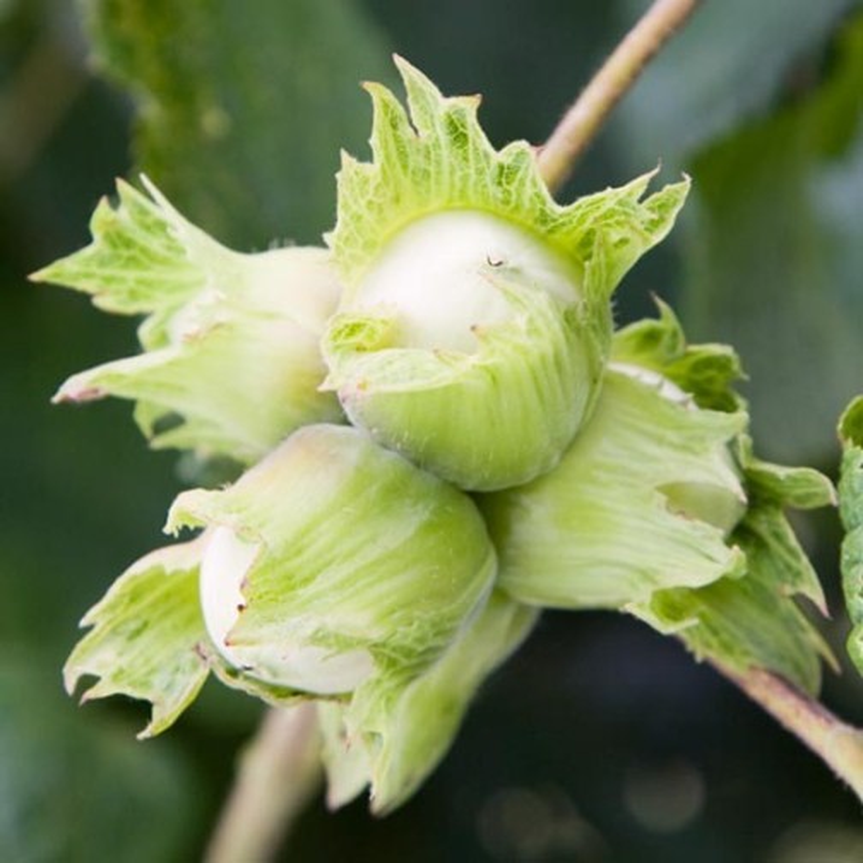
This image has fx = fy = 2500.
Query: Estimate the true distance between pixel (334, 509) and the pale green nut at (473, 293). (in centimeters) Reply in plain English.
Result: A string stretched from pixel (334, 509) to the pale green nut at (473, 293) would measure 1.9 centimeters.
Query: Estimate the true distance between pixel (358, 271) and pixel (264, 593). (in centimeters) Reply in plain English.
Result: A string stretched from pixel (358, 271) to pixel (264, 593) would measure 2.6 centimeters.
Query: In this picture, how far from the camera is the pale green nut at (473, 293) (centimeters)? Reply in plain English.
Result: The distance from the camera to the pale green nut at (473, 293) is 18.4 centimeters.
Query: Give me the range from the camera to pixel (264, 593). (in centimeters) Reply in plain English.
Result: Pixel (264, 593) lies at roughly 18.2 centimeters from the camera.
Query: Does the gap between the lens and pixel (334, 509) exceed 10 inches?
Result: No.
